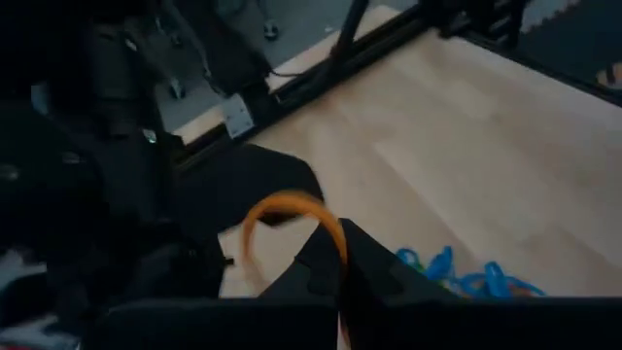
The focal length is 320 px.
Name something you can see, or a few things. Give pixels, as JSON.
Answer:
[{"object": "single orange band", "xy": [282, 209]}]

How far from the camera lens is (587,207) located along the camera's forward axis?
0.310 metres

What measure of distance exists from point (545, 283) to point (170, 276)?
31.9 centimetres

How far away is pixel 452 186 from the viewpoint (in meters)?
0.380

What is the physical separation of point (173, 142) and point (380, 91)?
1.414 feet

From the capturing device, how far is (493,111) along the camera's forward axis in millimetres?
424

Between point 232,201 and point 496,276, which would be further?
point 496,276

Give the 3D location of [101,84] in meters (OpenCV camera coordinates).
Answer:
(-0.103, -0.046, 0.152)

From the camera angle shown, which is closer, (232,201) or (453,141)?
(232,201)

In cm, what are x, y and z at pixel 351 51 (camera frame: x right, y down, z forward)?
(7.1, -23.8, 58.8)

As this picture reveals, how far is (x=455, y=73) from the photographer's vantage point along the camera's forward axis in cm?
49.7

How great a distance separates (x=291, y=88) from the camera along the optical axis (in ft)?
2.001

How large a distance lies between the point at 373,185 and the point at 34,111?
1.190 feet

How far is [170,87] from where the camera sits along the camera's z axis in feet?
9.067

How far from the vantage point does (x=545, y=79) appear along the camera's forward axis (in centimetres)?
42.3

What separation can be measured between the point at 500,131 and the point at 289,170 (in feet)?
1.239

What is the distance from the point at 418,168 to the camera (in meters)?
0.414

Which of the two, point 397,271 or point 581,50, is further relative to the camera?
point 581,50
